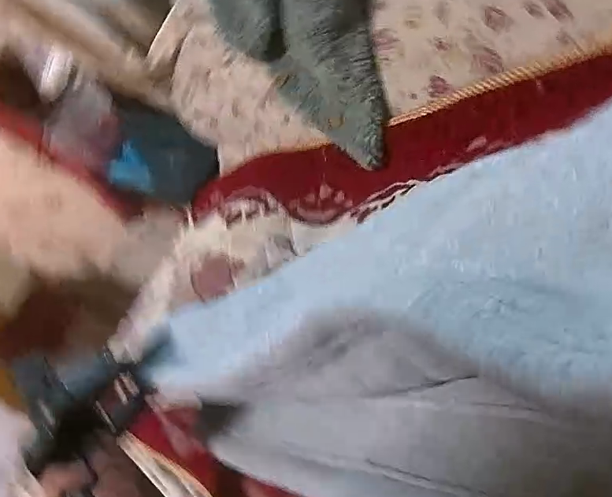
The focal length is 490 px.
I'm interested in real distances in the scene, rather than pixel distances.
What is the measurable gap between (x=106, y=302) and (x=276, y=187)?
121.2cm

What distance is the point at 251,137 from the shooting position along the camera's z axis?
2.870 feet

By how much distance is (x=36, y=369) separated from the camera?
43.8cm

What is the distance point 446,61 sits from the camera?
49.4cm

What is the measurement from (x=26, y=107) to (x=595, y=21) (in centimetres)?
140.5

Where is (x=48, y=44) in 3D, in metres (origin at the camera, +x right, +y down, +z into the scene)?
(-0.665, -0.580, 1.068)

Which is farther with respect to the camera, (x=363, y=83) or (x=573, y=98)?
(x=363, y=83)

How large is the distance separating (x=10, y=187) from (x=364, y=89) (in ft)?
4.764

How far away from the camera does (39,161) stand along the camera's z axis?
146.1 centimetres

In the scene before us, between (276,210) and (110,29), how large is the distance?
73.8 cm

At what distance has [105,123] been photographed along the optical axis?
45.04 inches

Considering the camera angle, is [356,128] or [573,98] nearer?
[573,98]

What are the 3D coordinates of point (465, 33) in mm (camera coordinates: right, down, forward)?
(156, -237, 459)

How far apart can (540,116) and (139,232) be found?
4.863 feet

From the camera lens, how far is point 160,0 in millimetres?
1108

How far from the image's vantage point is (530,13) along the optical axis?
0.392 m

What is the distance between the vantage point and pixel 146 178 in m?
1.242

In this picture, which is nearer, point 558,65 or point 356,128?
point 558,65

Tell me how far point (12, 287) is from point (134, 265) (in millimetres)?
593

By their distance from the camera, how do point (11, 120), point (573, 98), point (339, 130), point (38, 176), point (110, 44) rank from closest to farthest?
1. point (573, 98)
2. point (339, 130)
3. point (110, 44)
4. point (11, 120)
5. point (38, 176)

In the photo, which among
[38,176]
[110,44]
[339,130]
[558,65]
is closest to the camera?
[558,65]

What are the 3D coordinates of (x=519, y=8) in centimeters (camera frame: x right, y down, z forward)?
(19.2, -24.8, 39.9)

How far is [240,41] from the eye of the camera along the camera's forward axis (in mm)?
687
